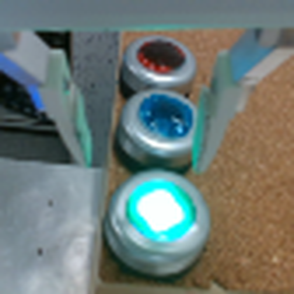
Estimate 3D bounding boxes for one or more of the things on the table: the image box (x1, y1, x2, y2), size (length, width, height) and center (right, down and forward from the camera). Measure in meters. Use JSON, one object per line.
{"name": "silver round push light", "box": [105, 172, 210, 276], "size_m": [0.065, 0.064, 0.038], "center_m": [0.007, 0.054, 0.247]}
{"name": "silver round push light", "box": [116, 91, 196, 168], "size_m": [0.059, 0.058, 0.043], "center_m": [0.006, -0.009, 0.295]}

